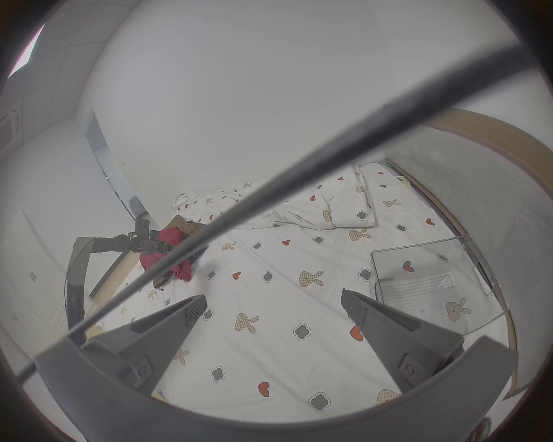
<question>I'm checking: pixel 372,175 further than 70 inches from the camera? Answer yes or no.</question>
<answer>no</answer>
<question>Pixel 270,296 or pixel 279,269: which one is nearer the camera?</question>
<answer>It looks like pixel 270,296 is nearer.</answer>
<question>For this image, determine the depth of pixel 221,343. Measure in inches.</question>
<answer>About 14.7 inches.</answer>
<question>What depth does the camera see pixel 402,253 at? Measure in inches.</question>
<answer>Around 11.7 inches.</answer>
